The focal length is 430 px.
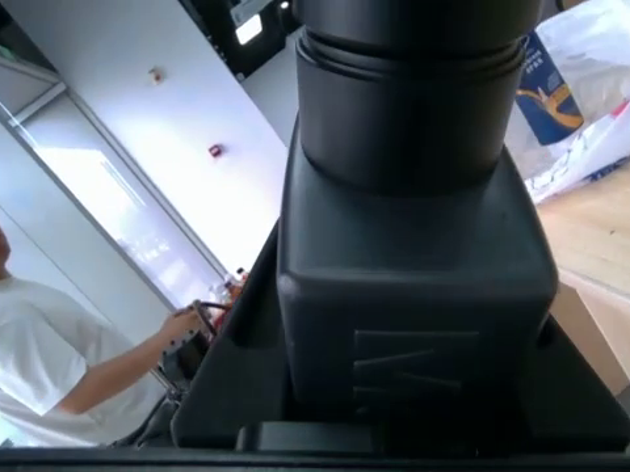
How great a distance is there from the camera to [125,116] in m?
3.471

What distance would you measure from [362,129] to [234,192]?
3.571 meters

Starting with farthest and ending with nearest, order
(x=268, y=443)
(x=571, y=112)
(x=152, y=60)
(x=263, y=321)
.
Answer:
1. (x=152, y=60)
2. (x=571, y=112)
3. (x=263, y=321)
4. (x=268, y=443)

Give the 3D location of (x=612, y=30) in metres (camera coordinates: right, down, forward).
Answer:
(0.367, -0.254, 0.499)

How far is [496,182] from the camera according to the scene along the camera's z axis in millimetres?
67

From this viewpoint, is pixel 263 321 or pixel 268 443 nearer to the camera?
pixel 268 443

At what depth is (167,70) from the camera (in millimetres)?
3361

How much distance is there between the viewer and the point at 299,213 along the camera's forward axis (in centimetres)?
6.4

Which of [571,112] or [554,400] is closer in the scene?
[554,400]

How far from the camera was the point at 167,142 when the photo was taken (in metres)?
3.457

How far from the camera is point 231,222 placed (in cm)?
365.1

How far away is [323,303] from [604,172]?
50.5cm

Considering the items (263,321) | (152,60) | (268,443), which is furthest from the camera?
(152,60)

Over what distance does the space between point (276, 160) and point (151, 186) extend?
1.066 m

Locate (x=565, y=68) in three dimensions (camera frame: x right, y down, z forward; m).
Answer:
(0.333, -0.223, 0.544)

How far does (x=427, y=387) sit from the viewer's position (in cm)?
6.7

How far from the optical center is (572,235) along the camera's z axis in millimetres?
398

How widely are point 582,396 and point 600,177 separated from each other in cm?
47.1

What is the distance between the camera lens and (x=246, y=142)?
11.321ft

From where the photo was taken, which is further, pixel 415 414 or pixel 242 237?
pixel 242 237

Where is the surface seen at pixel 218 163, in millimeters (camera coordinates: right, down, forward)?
(-760, -578, 3474)
